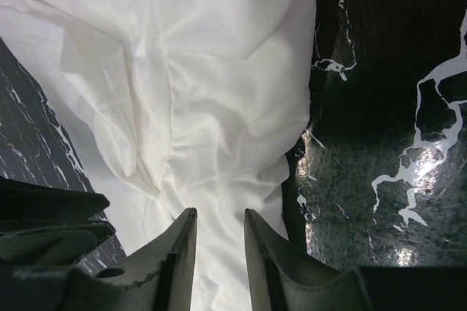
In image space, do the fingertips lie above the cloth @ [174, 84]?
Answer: No
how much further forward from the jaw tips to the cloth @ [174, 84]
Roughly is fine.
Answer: ~2 in
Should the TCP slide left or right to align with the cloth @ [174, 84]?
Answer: Left
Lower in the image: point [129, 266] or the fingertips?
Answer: Point [129, 266]
